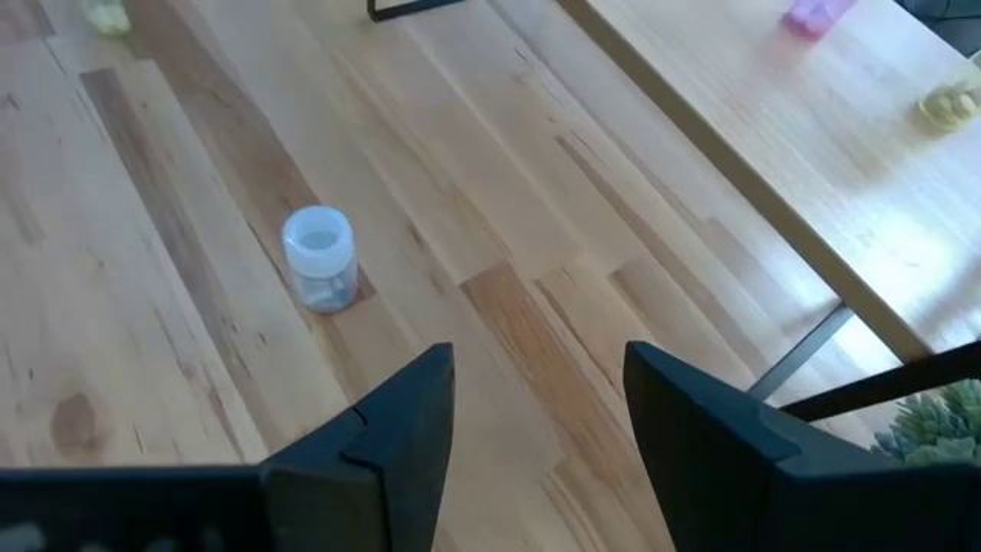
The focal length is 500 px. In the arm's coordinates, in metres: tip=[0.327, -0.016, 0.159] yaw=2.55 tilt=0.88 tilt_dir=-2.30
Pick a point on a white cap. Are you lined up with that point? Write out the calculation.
White cap: at (318, 235)
Where the gripper would land if lowered vertically: (463, 473)
Gap right in the picture ≈ -0.081 m
Gap up in the picture ≈ 0.096 m
Picture right, in the arm's axes = (cos(yaw), sin(yaw)) = (cos(2.55), sin(2.55)) = (-0.830, 0.558)
Picture up, in the arm's axes = (-sin(yaw), cos(yaw)) = (-0.558, -0.830)
Move = gap right × picture right + gap up × picture up = -0.081 × (-0.830, 0.558) + 0.096 × (-0.558, -0.830) = (0.014, -0.125) m
Goal = tip + move = (0.327, -0.016) + (0.014, -0.125) = (0.341, -0.141) m
Distance to move = √(0.014² + (-0.125)²) = 0.126 m
Lined up (within 0.02 m)? 0.126 ≥ 0.02, so no
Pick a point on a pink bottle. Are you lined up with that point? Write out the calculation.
Pink bottle: at (816, 22)
Where the gripper would land if lowered vertically: (463, 473)
Gap right in the picture ≈ 0.151 m
Gap up in the picture ≈ 0.194 m
Picture right, in the arm's axes = (cos(yaw), sin(yaw)) = (cos(2.55), sin(2.55)) = (-0.830, 0.558)
Picture up, in the arm's axes = (-sin(yaw), cos(yaw)) = (-0.558, -0.830)
Move = gap right × picture right + gap up × picture up = 0.151 × (-0.830, 0.558) + 0.194 × (-0.558, -0.830) = (-0.234, -0.077) m
Goal = tip + move = (0.327, -0.016) + (-0.234, -0.077) = (0.093, -0.093) m
Distance to move = √((-0.234)² + (-0.077)²) = 0.246 m
Lined up (within 0.02 m)? 0.246 ≥ 0.02, so no
